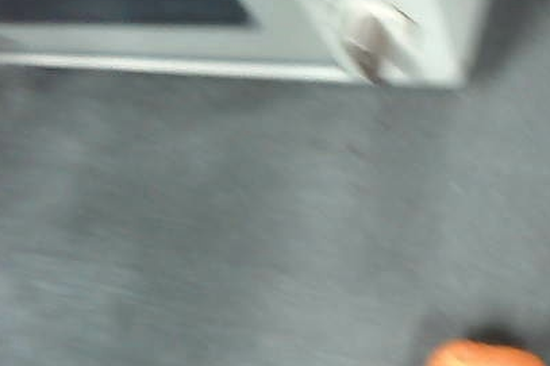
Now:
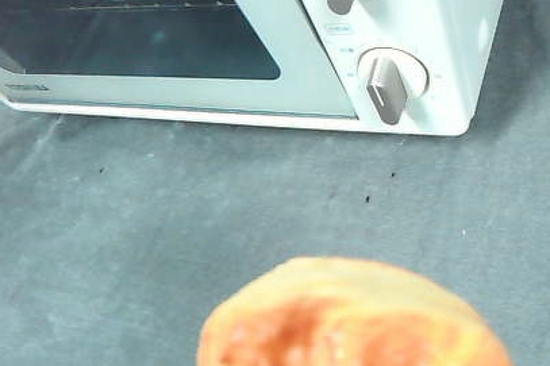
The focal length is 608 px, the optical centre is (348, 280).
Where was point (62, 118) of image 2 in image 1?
[33, 66]
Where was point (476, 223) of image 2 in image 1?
[469, 176]
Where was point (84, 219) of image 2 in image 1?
[63, 178]
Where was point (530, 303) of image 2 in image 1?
[525, 262]
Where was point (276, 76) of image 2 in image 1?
[247, 21]
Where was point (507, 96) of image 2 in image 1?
[503, 30]
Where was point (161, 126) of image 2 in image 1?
[136, 75]
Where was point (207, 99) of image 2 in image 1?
[178, 45]
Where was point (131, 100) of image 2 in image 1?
[100, 47]
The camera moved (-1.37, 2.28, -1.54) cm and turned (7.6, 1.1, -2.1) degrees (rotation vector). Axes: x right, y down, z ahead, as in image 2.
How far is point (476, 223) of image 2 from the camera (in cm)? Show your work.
In image 1: (469, 176)
Lens distortion: small
With the camera's turn undone = (469, 176) rotated by (-7.6, -1.1, 2.1) degrees = (458, 262)
Shift in y = 262 − 223 = 39 px
Pixels from centre = 262 − 280 = -18 px
Depth = (focal length × move down − pixels from centre × move ahead) ÷ shift = (608 × 2.28 − (-18) × (-1.54)) ÷ 39 = (1386.24 − 27.72) ÷ 39 = 1358.52 ÷ 39 = 34.8 cm
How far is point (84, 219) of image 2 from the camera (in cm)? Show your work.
In image 1: (63, 178)
Lens distortion: small
With the camera's turn undone = (63, 178) rotated by (-7.6, -1.1, 2.1) degrees = (55, 249)
Shift in y = 249 − 219 = 30 px
Pixels from centre = 249 − 280 = -31 px
Depth = (focal length × move down − pixels from centre × move ahead) ÷ shift = (608 × 2.28 − (-31) × (-1.54)) ÷ 30 = (1386.24 − 47.74) ÷ 30 = 1338.5 ÷ 30 = 44.6 cm
